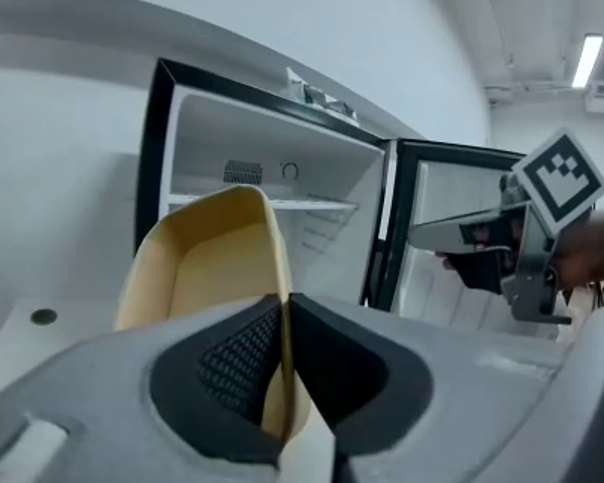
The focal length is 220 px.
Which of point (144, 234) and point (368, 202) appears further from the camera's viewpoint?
point (368, 202)

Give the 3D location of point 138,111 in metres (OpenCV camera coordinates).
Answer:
(-0.410, -0.302, 0.413)

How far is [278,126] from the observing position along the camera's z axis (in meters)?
0.277

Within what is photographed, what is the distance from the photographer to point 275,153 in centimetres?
48.0

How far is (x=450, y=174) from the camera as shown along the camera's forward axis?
1.160 ft

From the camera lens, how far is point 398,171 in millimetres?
379

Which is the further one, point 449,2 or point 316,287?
point 449,2

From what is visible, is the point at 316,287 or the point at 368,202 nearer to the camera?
the point at 368,202

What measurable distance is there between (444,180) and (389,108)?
2.191 ft

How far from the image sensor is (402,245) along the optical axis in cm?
40.6

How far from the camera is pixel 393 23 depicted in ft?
2.367

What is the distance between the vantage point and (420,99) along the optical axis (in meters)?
1.018

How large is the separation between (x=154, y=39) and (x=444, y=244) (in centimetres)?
74.3

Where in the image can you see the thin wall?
[287, 253]

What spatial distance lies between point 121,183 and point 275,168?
392 mm

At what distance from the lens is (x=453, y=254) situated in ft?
0.740

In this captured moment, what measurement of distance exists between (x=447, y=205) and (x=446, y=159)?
0.084m

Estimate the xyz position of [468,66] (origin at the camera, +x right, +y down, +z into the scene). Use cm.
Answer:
(196.1, -183.1, 172.3)
